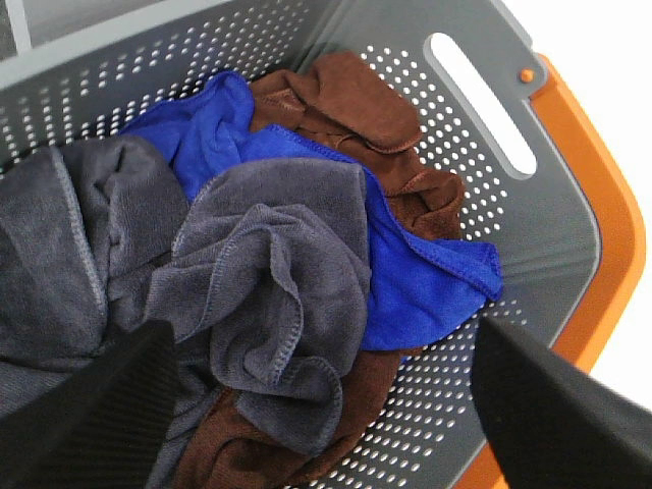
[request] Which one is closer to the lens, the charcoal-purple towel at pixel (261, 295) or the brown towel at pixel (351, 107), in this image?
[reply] the charcoal-purple towel
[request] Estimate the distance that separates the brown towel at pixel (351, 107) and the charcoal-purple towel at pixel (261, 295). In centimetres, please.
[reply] about 16.3 centimetres
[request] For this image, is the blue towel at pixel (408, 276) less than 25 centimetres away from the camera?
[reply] no
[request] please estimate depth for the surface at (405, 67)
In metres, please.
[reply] about 0.369 metres
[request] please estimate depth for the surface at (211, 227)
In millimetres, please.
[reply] about 302 millimetres
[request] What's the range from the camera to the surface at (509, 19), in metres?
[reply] about 0.303 metres
